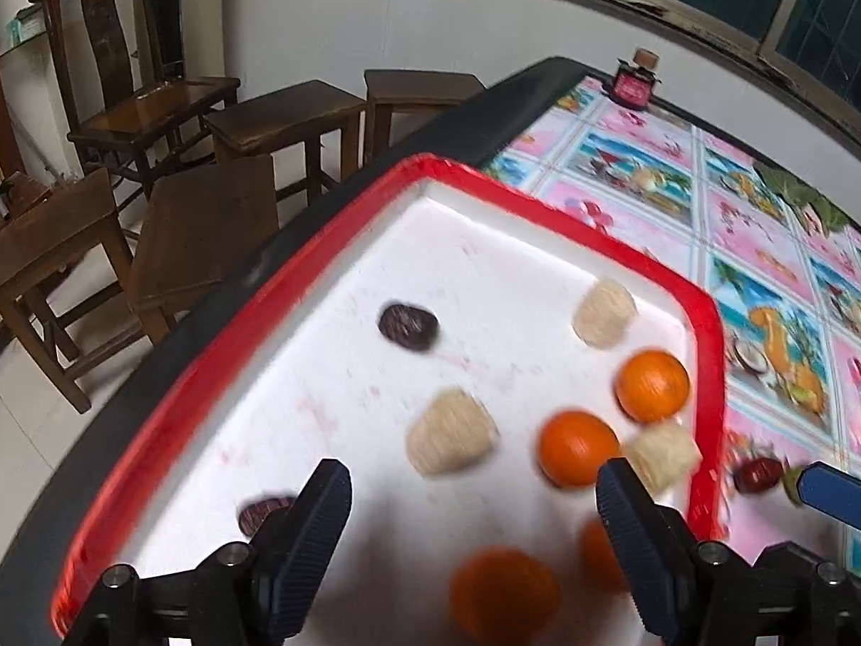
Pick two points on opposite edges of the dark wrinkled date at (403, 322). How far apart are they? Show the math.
Real size ~ 2.6 cm
Edge pixels: (382, 312), (435, 338)
Size in pixels = sqrt((435 - 382)**2 + (338 - 312)**2) = 59 px
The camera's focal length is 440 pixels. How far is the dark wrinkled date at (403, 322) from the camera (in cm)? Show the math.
Depth = focal length * real size / size in pixels = 440 * 2.6 / 59 = 19.4 cm
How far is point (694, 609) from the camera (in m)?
0.062
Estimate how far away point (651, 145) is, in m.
0.448
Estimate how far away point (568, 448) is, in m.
0.158
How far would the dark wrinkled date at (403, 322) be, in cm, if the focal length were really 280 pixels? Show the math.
Depth = focal length * real size / size in pixels = 280 * 2.6 / 59 = 12.3 cm
